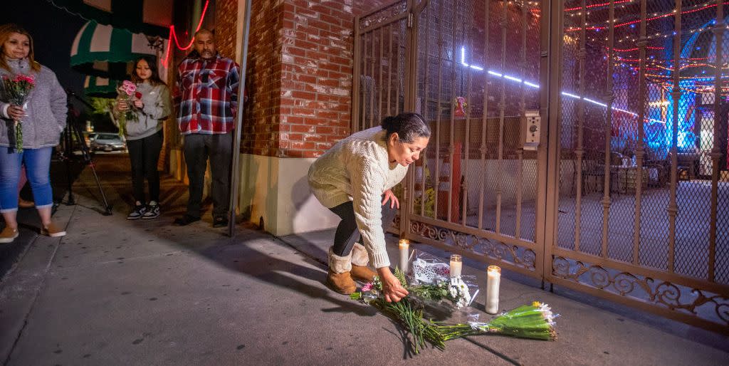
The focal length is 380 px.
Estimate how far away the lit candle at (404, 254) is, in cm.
272.9
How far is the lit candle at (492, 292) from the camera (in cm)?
214.6
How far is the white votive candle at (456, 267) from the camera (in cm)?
234.0
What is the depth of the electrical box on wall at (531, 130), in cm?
259.8
